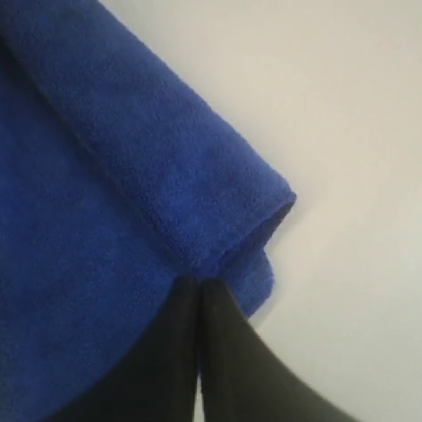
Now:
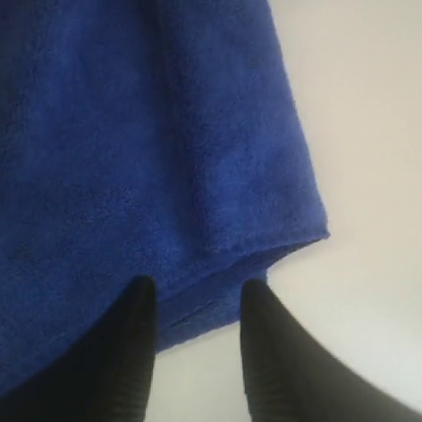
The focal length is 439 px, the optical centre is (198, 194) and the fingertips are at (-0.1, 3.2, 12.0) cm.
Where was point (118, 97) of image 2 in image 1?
[59, 185]
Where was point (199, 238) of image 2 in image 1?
[179, 260]
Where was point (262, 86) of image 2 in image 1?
[165, 109]
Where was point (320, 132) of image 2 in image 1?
[244, 112]
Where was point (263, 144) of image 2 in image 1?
[191, 155]
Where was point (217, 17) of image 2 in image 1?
[95, 78]
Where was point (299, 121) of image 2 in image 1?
[218, 115]
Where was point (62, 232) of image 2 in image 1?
[72, 315]
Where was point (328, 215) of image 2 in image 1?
[286, 178]
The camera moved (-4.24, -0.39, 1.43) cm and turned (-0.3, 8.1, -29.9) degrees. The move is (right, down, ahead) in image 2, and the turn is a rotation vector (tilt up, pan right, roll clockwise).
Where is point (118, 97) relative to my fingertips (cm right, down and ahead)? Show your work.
Same point in image 1: (59, 185)
Lens distortion: small
With the camera's turn undone = (59, 185) rotated by (0.3, -8.1, 29.9) degrees = (15, 94)
Disparity in x = 15 - 118 = -103 px
Pixels from centre = 15 - 198 = -183 px
Depth = (focal length * move right - pixels from centre * move ahead) / disparity = (439 * (-4.24) - (-183) * 1.43) / (-103) = (-1861.36 - (-261.69)) / (-103) = -1599.67 / (-103) = 15.5 cm
Right of the camera = (x - centre x) * depth / focal length = (118 - 198) * 15.5 / 439 = -2.8 cm
Down from the camera = (y - centre y) * depth / focal length = (97 - 194) * 15.5 / 439 = -3.4 cm
From the fingertips = (right, down, depth) - fingertips = (-2.8, -3.4, 15.5) - (-0.1, 3.2, 12.0) = (-2.7, -6.6, 3.5) cm
Between the fingers? no
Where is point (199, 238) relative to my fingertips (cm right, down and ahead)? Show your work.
Same point in image 1: (179, 260)
Lens distortion: small
With the camera's turn undone = (179, 260) rotated by (0.3, -8.1, 29.9) degrees = (88, 224)
Disparity in x = 88 - 199 = -111 px
Pixels from centre = 88 - 198 = -110 px
Depth = (focal length * move right - pixels from centre * move ahead) / disparity = (439 * (-4.24) - (-110) * 1.43) / (-111) = (-1861.36 - (-157.3)) / (-111) = -1704.06 / (-111) = 15.4 cm
Right of the camera = (x - centre x) * depth / focal length = (199 - 198) * 15.4 / 439 = 0.0 cm
Down from the camera = (y - centre y) * depth / focal length = (238 - 194) * 15.4 / 439 = 1.5 cm
From the fingertips = (right, down, depth) - fingertips = (0.0, 1.5, 15.4) - (-0.1, 3.2, 12.0) = (0.1, -1.7, 3.4) cm
Between the fingers? no
